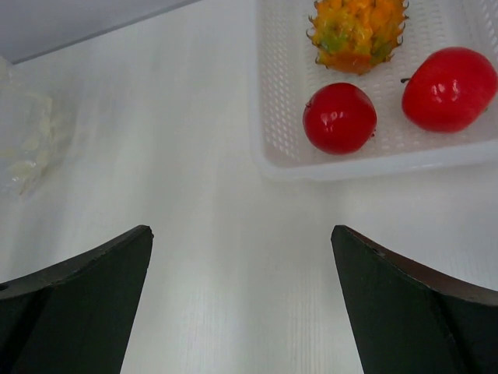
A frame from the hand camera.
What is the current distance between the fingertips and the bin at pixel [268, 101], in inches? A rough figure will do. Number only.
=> 9
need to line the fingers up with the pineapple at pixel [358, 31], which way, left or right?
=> right
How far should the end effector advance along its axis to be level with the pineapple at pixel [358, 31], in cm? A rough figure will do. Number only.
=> 24
